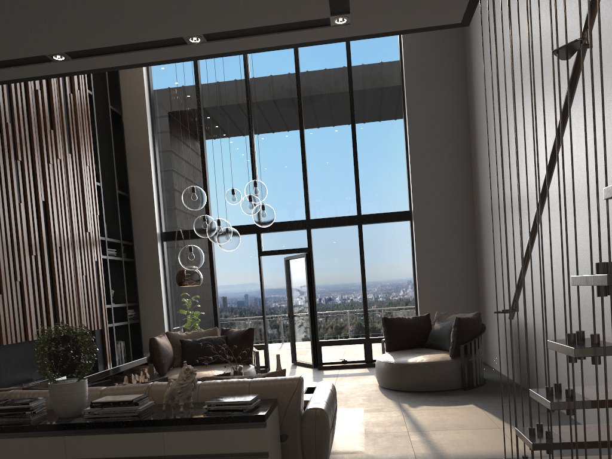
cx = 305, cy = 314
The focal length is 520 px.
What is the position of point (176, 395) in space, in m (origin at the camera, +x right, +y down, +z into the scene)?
(-0.75, 0.47, 3.00)

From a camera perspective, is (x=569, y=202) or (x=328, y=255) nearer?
(x=569, y=202)

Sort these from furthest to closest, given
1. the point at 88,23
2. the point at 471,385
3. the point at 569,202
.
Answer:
1. the point at 471,385
2. the point at 569,202
3. the point at 88,23

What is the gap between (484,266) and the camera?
7.87 meters

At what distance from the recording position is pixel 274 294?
87.7 feet

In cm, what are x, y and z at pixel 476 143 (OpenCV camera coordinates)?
(256, -258, 788)

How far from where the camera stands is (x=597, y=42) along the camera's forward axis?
3.83 metres

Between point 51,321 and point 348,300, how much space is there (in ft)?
15.1

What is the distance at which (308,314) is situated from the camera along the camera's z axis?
9.06 m

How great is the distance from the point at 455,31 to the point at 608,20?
201 inches

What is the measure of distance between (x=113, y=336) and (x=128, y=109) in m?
3.87

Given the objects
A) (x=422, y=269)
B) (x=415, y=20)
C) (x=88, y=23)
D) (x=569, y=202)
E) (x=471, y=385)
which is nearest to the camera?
(x=88, y=23)

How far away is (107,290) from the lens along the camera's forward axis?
7986 millimetres

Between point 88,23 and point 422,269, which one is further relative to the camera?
point 422,269

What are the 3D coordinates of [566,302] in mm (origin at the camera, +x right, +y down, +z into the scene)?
(2362, -114, 4736)

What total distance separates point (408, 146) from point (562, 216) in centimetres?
418

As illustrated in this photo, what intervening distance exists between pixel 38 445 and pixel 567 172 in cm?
454

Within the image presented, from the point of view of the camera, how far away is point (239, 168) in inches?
352

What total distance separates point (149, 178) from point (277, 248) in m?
2.45

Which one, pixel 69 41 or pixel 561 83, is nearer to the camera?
pixel 69 41

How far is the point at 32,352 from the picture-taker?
652 cm

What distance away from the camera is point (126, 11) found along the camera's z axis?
2.34 m

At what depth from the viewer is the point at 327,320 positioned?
8.91 metres
